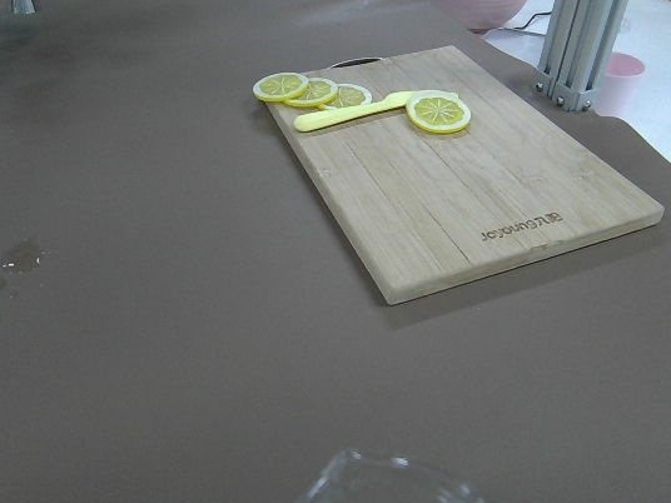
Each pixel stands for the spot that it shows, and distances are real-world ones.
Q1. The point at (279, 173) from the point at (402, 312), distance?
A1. I get 19.0 cm.

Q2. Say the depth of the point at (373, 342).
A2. Depth: 38.0 cm.

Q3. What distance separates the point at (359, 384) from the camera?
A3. Maybe 35.6 cm.

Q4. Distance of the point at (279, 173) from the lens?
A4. 51.8 cm or so.

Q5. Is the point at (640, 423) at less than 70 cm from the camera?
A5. Yes.

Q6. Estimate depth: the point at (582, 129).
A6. I'd say 55.8 cm.

